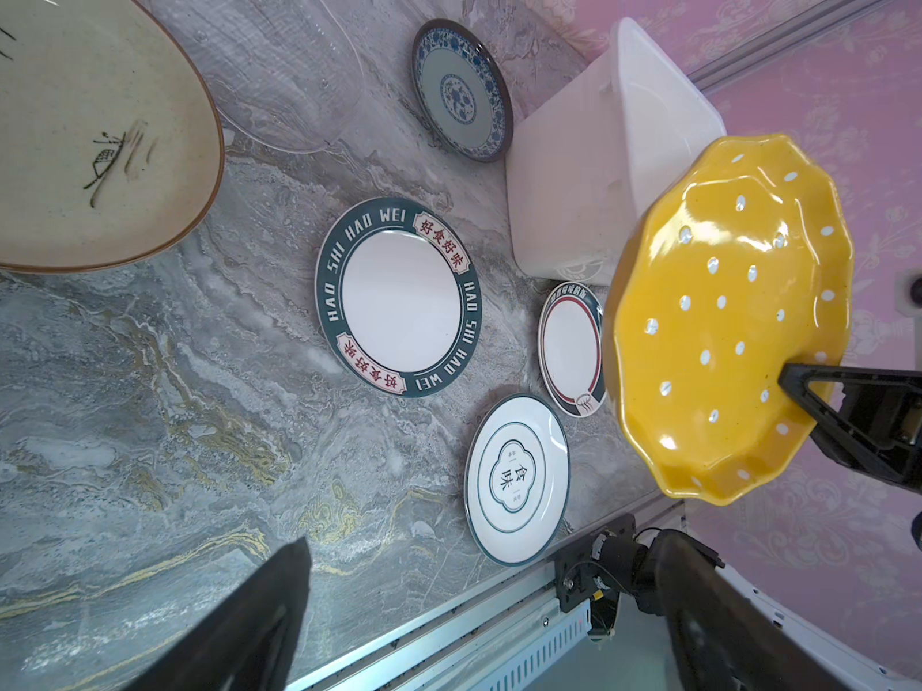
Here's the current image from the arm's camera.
claw alignment to the white plastic bin at (612,140) - 0.13 m right / 0.08 m up
left or right from the gripper to the cream plate at (516,469) - Right
left or right from the gripper to the yellow dotted scalloped plate at (728,300) - Right
the white plastic bin at (612,140) forward distance from tips along the tool axis - 0.35 m
forward fingertip travel left to the cream plate at (516,469) - 0.29 m
